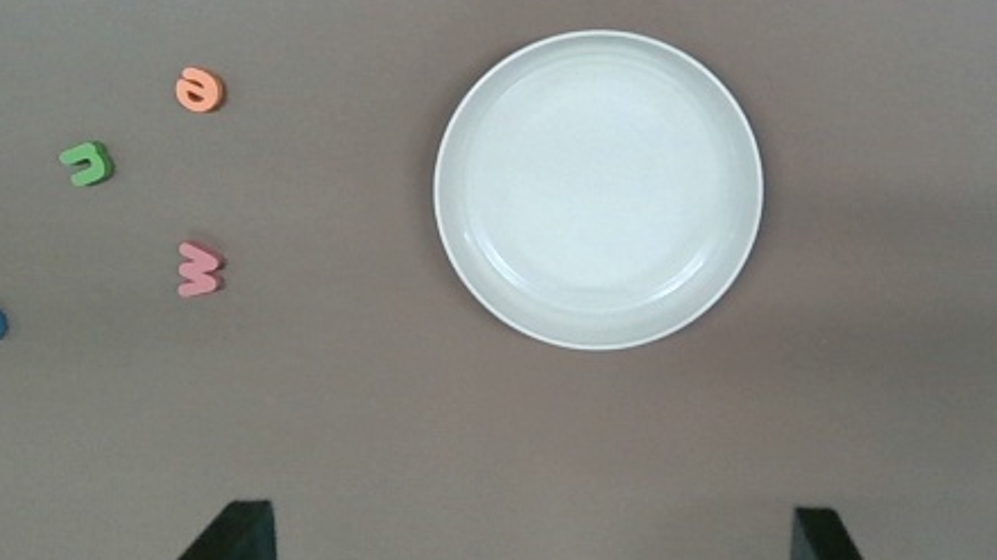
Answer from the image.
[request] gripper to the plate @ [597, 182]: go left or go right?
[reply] The side of the gripper that the plate @ [597, 182] is on is the right.
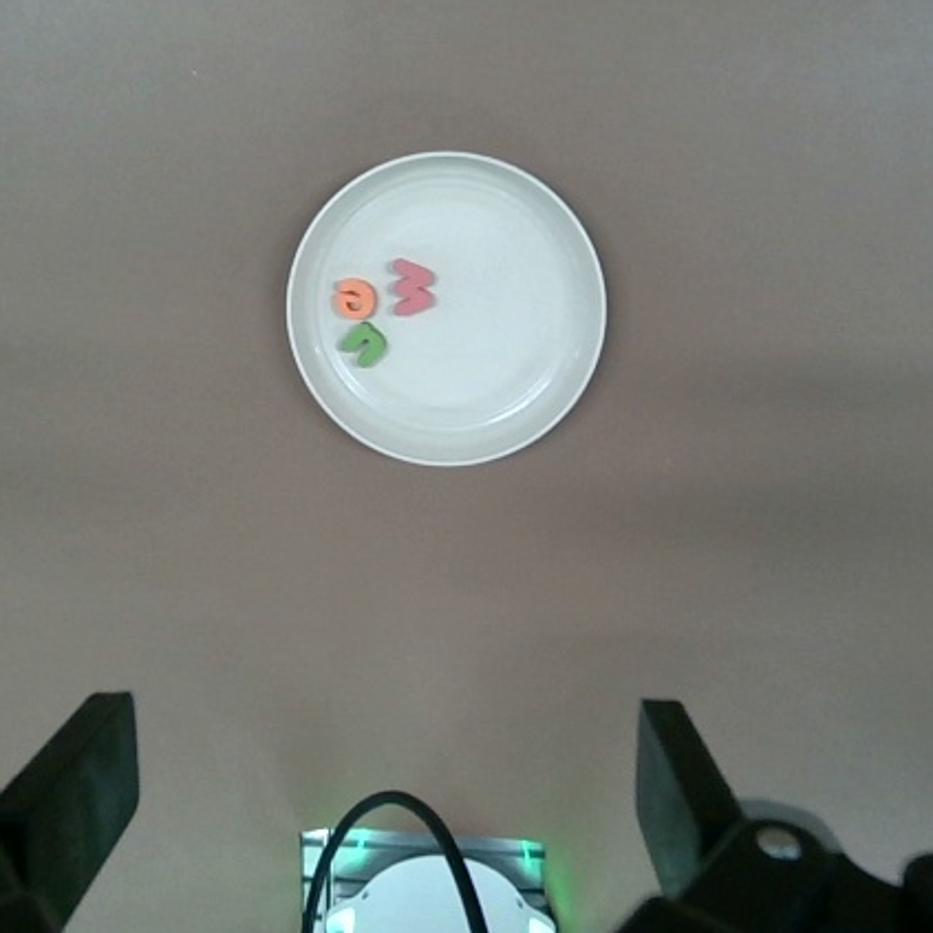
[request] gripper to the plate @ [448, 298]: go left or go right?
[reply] The side of the gripper that the plate @ [448, 298] is on is the right.
